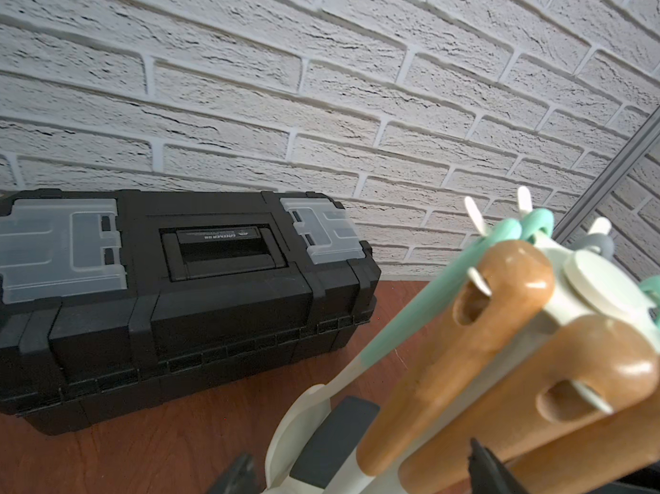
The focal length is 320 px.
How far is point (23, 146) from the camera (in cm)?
38.2
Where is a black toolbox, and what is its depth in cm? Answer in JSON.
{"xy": [175, 301], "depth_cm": 31.3}
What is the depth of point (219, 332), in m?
0.354
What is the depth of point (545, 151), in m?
0.646
